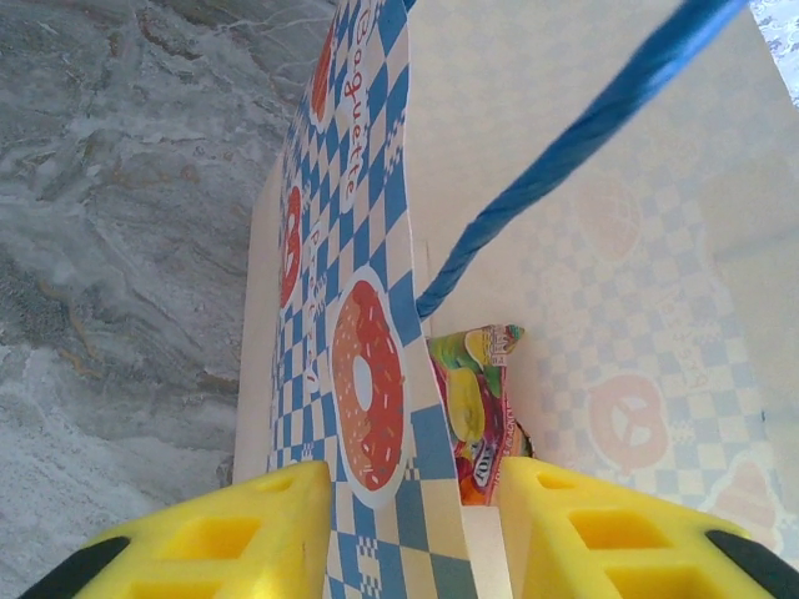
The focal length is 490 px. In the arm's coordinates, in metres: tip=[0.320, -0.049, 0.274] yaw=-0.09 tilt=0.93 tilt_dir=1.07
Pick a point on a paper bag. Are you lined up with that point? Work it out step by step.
Paper bag: at (375, 248)
Spot straight below the gripper: (412, 484)
Error right in the image ≈ -0.004 m
Error up in the image ≈ 0.054 m
Image right, in the arm's axes = (cos(yaw), sin(yaw)) = (cos(-0.09), sin(-0.09)) = (0.996, -0.090)
Image up, in the arm's axes = (-sin(yaw), cos(yaw)) = (0.090, 0.996)
Move = error right · image right + error up · image up = -0.004 · (0.996, -0.090) + 0.054 · (0.090, 0.996) = (0.001, 0.054) m
New position = tip + move = (0.320, -0.049) + (0.001, 0.054) = (0.321, 0.005) m
Distance to move = √(0.001² + 0.054²) = 0.054 m
Lined up (within 0.02 m)? 0.054 ≥ 0.02, so no
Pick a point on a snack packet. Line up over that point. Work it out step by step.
Snack packet: at (481, 399)
Spot straight below the gripper: (412, 484)
Error right in the image ≈ 0.141 m
Error up in the image ≈ 0.056 m
Image right, in the arm's axes = (cos(yaw), sin(yaw)) = (cos(-0.09), sin(-0.09)) = (0.996, -0.090)
Image up, in the arm's axes = (-sin(yaw), cos(yaw)) = (0.090, 0.996)
Move = error right · image right + error up · image up = 0.141 · (0.996, -0.090) + 0.056 · (0.090, 0.996) = (0.145, 0.043) m
New position = tip + move = (0.320, -0.049) + (0.145, 0.043) = (0.465, -0.006) m
Distance to move = √(0.145² + 0.043²) = 0.151 m
Lined up to begin with (within 0.02 m)? 0.151 ≥ 0.02, so no
